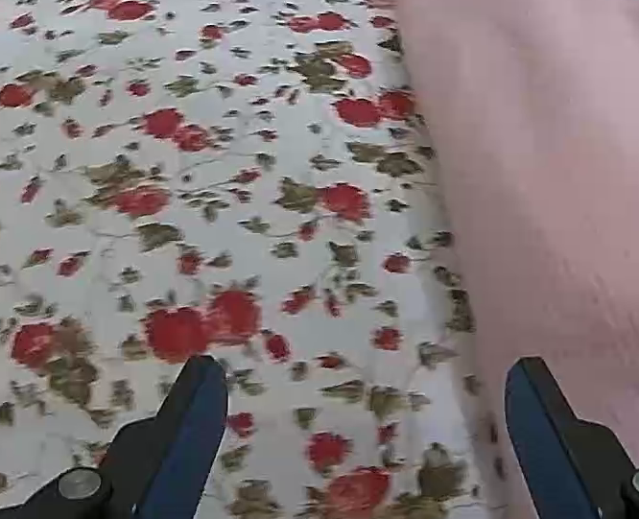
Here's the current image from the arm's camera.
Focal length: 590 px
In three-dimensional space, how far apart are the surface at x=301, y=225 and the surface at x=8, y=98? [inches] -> 6.1 inches
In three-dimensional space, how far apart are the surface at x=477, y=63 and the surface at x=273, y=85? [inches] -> 3.9 inches
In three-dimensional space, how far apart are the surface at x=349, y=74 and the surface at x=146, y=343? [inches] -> 6.9 inches
